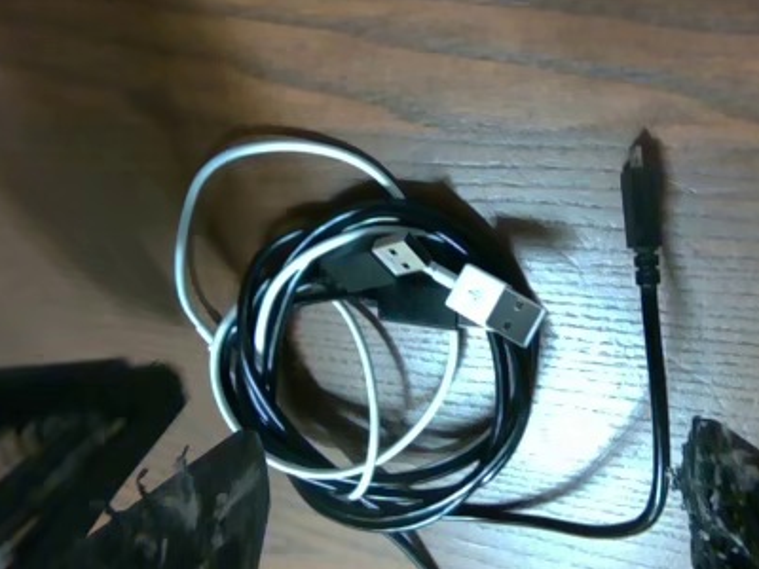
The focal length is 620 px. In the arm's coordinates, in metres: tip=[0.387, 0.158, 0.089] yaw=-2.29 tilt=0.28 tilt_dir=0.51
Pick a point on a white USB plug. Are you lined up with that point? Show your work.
White USB plug: at (482, 298)
Going straight down, the gripper lands at: (551, 282)
Gap right in the image ~ -0.016 m
Gap up in the image ~ 0.000 m
Image right, in the arm's axes = (cos(yaw), sin(yaw)) = (cos(-2.29), sin(-2.29)) = (-0.659, -0.752)
Image up, in the arm's axes = (-sin(yaw), cos(yaw)) = (0.752, -0.659)
Move = gap right * image right + gap up * image up = -0.016 * (-0.659, -0.752) + 0.000 * (0.752, -0.659) = (0.011, 0.012) m
Target = tip + move = (0.387, 0.158) + (0.011, 0.012) = (0.398, 0.170) m
Distance to move = sqrt(0.011**2 + 0.012**2) = 0.016 m
Lined up (within 0.02 m)? 0.016 < 0.02, so yes
